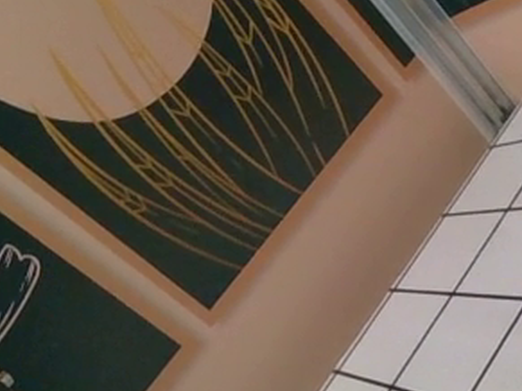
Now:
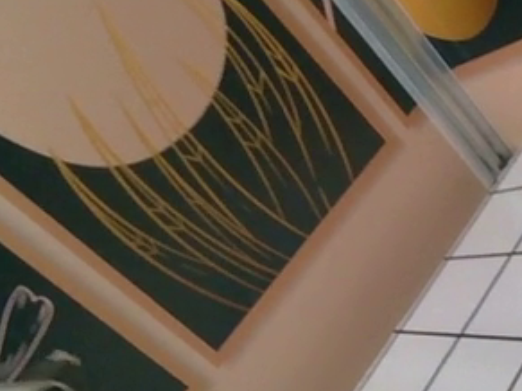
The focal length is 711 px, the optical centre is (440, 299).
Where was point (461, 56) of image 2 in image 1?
[460, 3]
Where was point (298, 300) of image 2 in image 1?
[292, 258]
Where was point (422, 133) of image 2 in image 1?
[421, 85]
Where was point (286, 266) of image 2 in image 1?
[279, 223]
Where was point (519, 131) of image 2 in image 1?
[521, 82]
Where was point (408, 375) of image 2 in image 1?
[400, 334]
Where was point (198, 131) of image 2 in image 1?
[185, 85]
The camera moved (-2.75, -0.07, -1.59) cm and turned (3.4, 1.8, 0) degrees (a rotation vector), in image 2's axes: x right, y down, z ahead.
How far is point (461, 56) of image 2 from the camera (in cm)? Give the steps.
Match in image 1: (460, 3)
Lens distortion: small
Without the rotation = (460, 3) rotated by (-3.4, -1.8, 0) degrees = (437, 51)
Disparity in x = 437 - 461 = -24 px
Pixels from centre = 437 - 440 = -3 px
Depth = (focal length * move right - pixels from centre * move ahead) / disparity = (711 * (-2.75) - (-3) * (-1.59)) / (-24) = (-1955.25 - 4.77) / (-24) = -1960.02 / (-24) = 81.7 cm
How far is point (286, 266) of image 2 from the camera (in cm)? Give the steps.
Match in image 1: (279, 223)
Lens distortion: small
Without the rotation = (279, 223) rotated by (-3.4, -1.8, 0) degrees = (256, 265)
Disparity in x = 256 - 286 = -30 px
Pixels from centre = 256 - 440 = -184 px
Depth = (focal length * move right - pixels from centre * move ahead) / disparity = (711 * (-2.75) - (-184) * (-1.59)) / (-30) = (-1955.25 - 292.56) / (-30) = -2247.81 / (-30) = 74.9 cm
